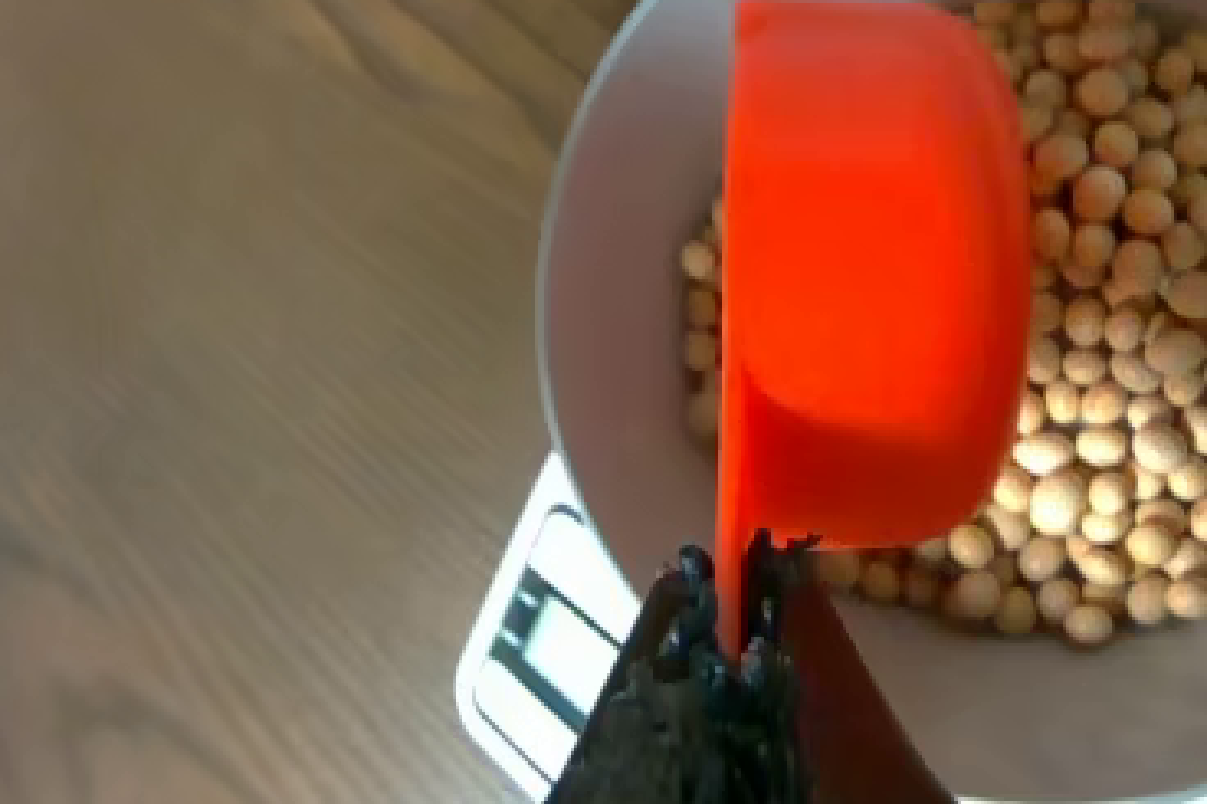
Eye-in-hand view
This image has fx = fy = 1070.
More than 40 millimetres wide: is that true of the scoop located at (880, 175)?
No

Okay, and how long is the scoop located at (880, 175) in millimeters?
It measures roughly 53 millimetres.

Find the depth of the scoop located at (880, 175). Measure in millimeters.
95 millimetres, roughly.

